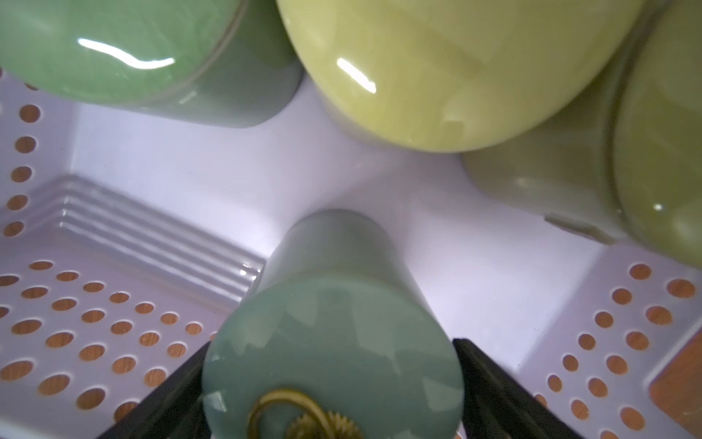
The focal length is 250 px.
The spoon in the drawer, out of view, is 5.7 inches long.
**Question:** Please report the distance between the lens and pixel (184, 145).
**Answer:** 14.1 cm

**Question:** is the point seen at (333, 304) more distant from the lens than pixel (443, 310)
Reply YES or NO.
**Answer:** NO

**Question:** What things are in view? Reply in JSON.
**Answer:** ["grey-green canister", "green canister", "yellow-green canister", "olive-green canister", "perforated plastic basket", "dark gripper fingers"]

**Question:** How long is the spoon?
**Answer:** The spoon is 5.7 inches long.

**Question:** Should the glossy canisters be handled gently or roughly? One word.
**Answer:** Gently

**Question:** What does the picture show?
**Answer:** Several glossy green and yellow-green canisters sit in a pale plastic basket with round holes, and a dark gripper is around the nearest one.

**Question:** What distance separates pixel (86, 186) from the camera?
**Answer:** 14.7 cm

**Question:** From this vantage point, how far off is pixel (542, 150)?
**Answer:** 7.7 cm

